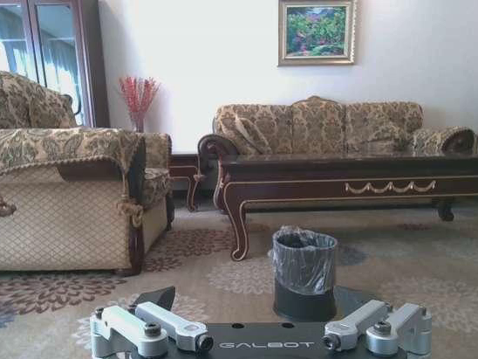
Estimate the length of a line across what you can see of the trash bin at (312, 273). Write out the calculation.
Physical size ≈ 19.5 cm
Edge pixels: (275, 273), (334, 274)
Size in the image = √((334 - 275)² + (274 - 273)²) = 59 px
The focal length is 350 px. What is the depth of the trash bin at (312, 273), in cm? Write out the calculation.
Distance from the camera = focal length × physical size / size in the image = 350 × 19.5 / 59 = 115.7 cm
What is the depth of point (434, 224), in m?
2.380
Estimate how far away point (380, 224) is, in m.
2.395
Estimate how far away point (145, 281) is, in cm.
152.7
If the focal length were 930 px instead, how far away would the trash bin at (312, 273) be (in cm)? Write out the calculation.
Distance from the camera = focal length × physical size / size in the image = 930 × 19.5 / 59 = 307.4 cm
